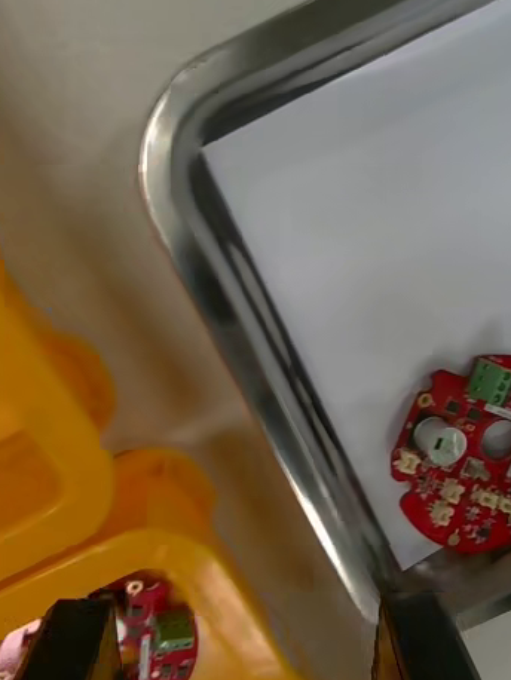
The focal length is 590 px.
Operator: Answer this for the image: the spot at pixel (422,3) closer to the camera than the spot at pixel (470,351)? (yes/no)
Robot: yes
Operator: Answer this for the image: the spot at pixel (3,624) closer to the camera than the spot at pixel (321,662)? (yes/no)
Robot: yes
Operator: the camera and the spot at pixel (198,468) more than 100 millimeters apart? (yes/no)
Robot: yes
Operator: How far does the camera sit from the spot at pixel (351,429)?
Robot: The camera is 249 millimeters from the spot at pixel (351,429).
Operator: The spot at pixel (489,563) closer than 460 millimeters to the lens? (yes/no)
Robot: yes
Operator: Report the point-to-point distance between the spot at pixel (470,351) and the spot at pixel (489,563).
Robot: Best guess: 102 millimeters.
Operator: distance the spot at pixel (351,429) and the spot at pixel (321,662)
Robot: roughly 134 millimeters
